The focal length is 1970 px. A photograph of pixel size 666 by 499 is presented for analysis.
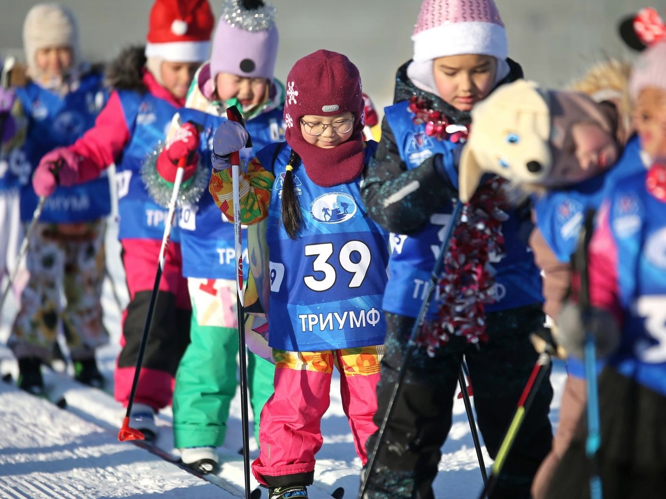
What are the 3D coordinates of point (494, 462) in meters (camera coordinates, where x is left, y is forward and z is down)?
(-0.45, 5.53, 0.60)

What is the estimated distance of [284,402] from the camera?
7.50 metres

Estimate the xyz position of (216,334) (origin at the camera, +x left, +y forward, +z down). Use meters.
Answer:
(0.54, 9.16, 0.40)

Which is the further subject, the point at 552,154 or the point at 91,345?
the point at 91,345

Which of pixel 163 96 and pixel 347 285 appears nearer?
pixel 347 285

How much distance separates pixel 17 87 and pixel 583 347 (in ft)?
29.4

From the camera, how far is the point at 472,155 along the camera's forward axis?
208 inches

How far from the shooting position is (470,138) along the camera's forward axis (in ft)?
16.8

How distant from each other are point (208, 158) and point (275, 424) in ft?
8.27

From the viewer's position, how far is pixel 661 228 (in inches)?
184

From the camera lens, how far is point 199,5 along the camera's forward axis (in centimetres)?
1102

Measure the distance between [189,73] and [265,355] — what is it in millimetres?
2802

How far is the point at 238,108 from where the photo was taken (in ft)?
28.9

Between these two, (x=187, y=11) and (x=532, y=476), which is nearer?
(x=532, y=476)

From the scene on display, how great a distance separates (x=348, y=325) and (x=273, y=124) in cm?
236

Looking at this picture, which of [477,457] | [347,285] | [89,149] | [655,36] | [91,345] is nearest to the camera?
[655,36]

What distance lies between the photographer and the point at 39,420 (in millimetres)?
10621

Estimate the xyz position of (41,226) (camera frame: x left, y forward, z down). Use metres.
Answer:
(1.87, 12.67, -0.15)

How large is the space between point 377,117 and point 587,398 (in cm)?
510

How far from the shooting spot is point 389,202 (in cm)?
602

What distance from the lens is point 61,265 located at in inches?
504

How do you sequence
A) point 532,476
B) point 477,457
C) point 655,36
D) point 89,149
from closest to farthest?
1. point 655,36
2. point 532,476
3. point 477,457
4. point 89,149

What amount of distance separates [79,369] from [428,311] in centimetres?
669
